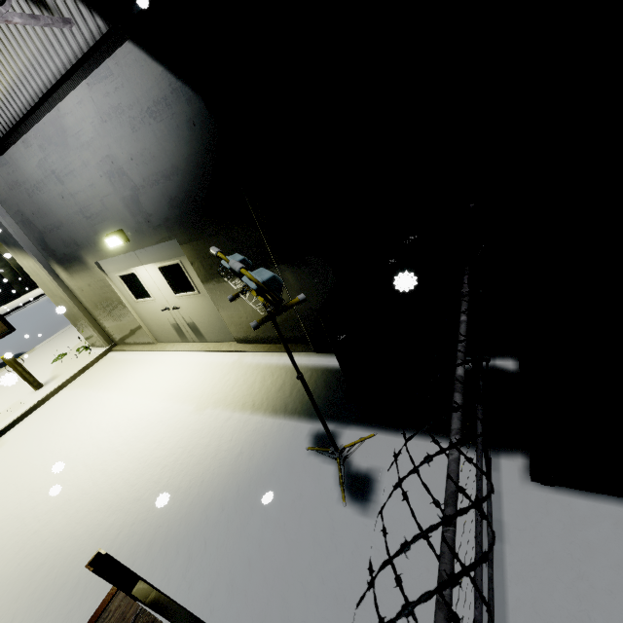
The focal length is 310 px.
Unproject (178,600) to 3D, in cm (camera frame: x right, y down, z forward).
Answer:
(-129, 281, 303)

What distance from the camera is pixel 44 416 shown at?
23.8 feet

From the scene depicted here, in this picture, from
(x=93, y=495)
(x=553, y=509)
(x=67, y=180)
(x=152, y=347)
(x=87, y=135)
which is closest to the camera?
(x=553, y=509)

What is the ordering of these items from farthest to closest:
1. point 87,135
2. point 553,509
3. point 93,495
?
1. point 87,135
2. point 93,495
3. point 553,509

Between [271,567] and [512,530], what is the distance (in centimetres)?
219

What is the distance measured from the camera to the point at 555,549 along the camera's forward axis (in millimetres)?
2410

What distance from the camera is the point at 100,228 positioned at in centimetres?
637

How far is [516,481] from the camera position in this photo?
2875 mm

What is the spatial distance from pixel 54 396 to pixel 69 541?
5.25 metres

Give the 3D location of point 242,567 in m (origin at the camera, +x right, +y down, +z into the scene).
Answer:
(-0.68, 2.52, 3.07)

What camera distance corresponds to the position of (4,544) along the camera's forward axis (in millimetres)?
4398

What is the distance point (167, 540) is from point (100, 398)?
468 centimetres

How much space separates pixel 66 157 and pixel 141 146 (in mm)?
1947

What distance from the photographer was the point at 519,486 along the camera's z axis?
2836mm

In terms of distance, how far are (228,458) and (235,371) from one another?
6.51 ft

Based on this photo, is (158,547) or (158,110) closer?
(158,547)

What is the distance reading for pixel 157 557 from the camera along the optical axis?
3.46m

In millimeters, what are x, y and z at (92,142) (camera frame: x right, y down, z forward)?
(-3596, -2779, 5125)

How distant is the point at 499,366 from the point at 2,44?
8.56 meters

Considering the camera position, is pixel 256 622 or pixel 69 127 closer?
pixel 256 622

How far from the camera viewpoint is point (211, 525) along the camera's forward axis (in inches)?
140

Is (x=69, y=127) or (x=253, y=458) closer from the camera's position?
(x=253, y=458)

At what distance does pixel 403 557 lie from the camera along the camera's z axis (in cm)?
269
